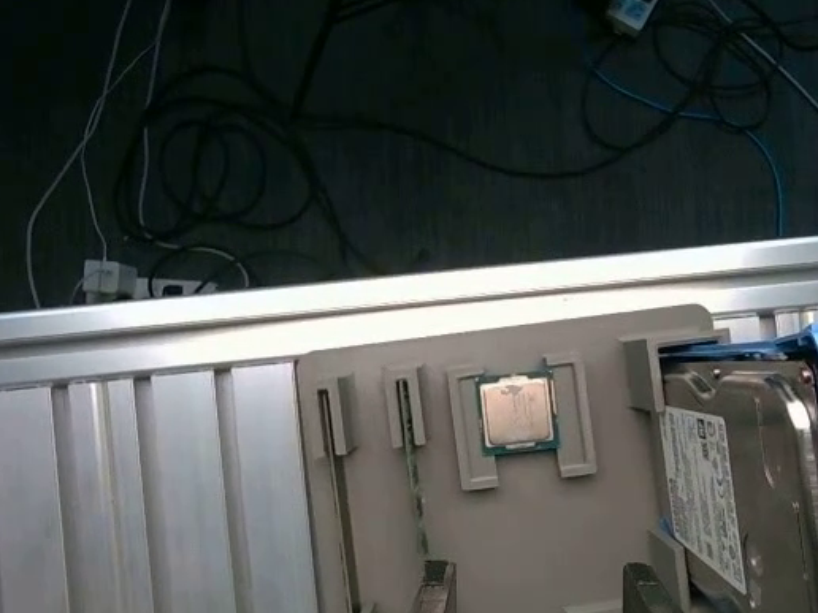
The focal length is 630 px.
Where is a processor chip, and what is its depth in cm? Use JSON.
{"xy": [517, 401], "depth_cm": 29.7}
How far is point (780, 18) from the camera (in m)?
1.187
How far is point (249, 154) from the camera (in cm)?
113.9
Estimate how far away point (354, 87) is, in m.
1.149
